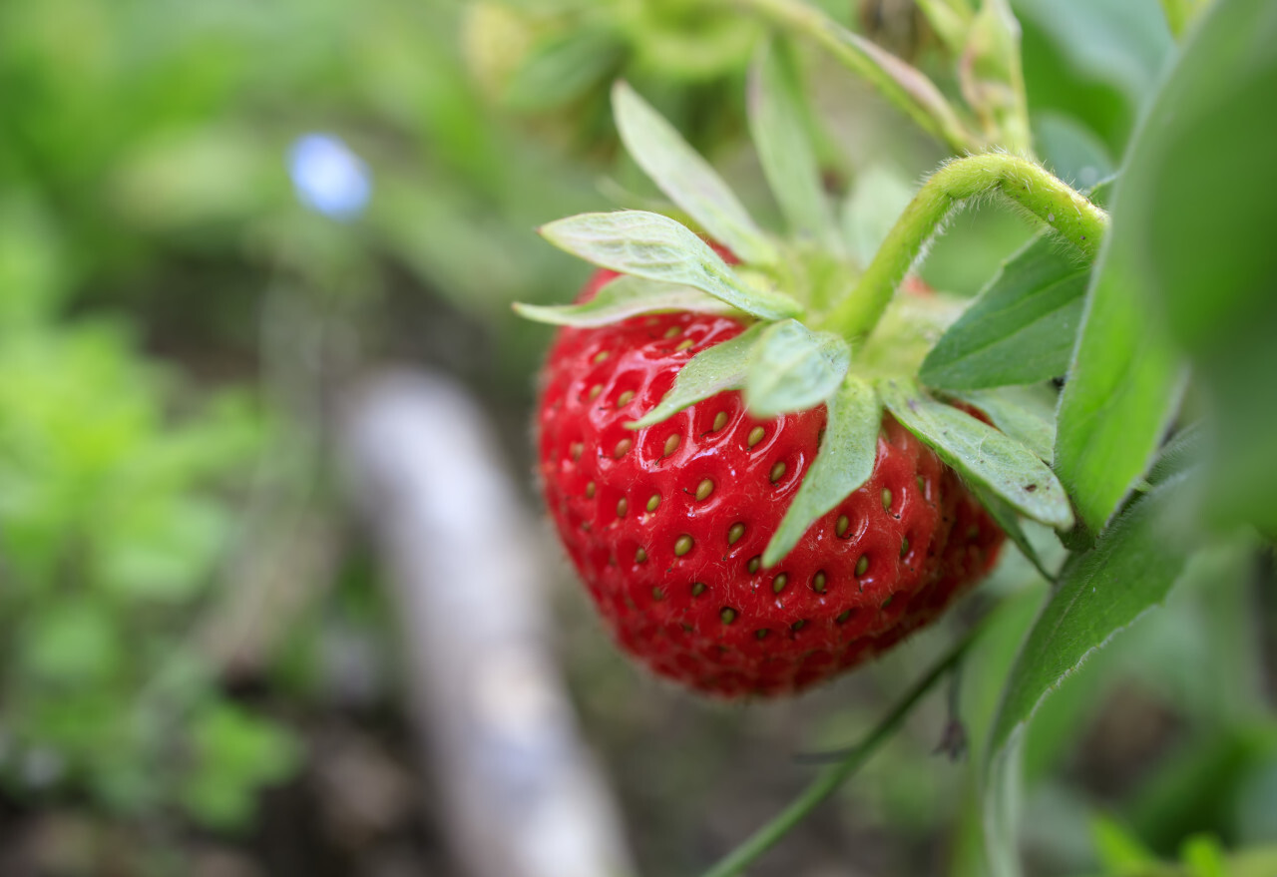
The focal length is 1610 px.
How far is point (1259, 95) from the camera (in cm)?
6.7
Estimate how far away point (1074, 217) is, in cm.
9.8
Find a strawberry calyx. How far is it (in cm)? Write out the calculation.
Position in the image: (794, 325)
Edge pixels: (615, 108), (1066, 529)
Apparent span = sqrt((1066 - 615)^2 + (529 - 108)^2) = 617 px
Physical span ≈ 4.2 cm
Distance from the camera = focal length * physical span / apparent span = 1610 * 4.2 / 617 = 11.0 cm
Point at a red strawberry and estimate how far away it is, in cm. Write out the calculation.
Position in the image: (726, 510)
Edge pixels: (539, 414), (930, 621)
Apparent span = sqrt((930 - 539)^2 + (621 - 414)^2) = 442 px
Physical span ≈ 3.2 cm
Distance from the camera = focal length * physical span / apparent span = 1610 * 3.2 / 442 = 11.7 cm
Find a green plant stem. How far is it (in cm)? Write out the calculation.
Position in the image: (943, 205)
Edge pixels: (820, 327), (1063, 182)
Apparent span = sqrt((1063 - 820)^2 + (327 - 182)^2) = 283 px
Physical span ≈ 1.8 cm
Distance from the camera = focal length * physical span / apparent span = 1610 * 1.8 / 283 = 10.2 cm
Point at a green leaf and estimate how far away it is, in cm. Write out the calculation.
Position in the image: (1113, 386)
Edge pixels: (1098, 529), (1124, 179)
Apparent span = sqrt((1124 - 1098)^2 + (529 - 179)^2) = 351 px
Physical span ≈ 2.0 cm
Distance from the camera = focal length * physical span / apparent span = 1610 * 2.0 / 351 = 9.2 cm
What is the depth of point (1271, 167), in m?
0.067
